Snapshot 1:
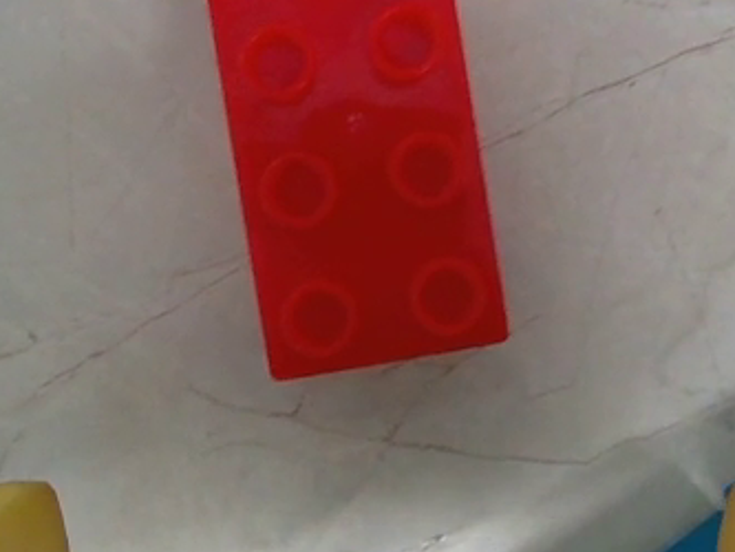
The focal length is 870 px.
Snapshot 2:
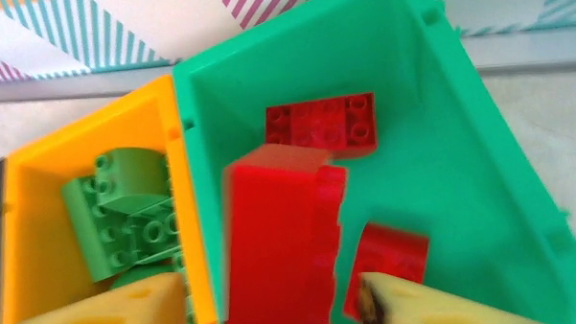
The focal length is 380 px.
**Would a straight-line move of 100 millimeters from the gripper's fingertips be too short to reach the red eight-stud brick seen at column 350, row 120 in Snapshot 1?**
No.

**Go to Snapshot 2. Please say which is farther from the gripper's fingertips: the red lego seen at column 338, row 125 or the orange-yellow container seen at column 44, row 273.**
The orange-yellow container.

